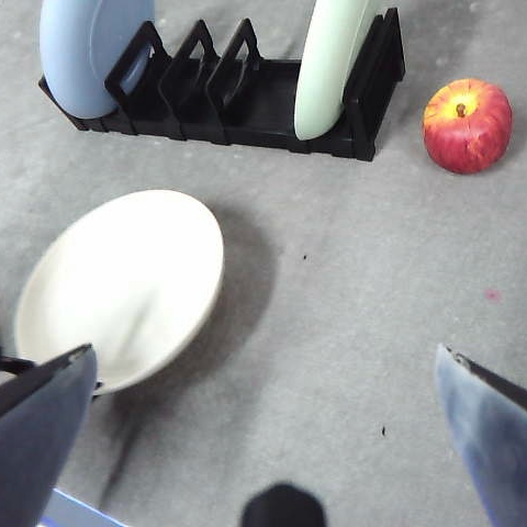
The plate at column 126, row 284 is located 36.5 cm from the end effector's fingertips.
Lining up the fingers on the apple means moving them 15.1 cm to the right and 3.6 cm up.
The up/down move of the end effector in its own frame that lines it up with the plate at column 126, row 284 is 11.8 cm down.
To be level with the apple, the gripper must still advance 29.2 cm.
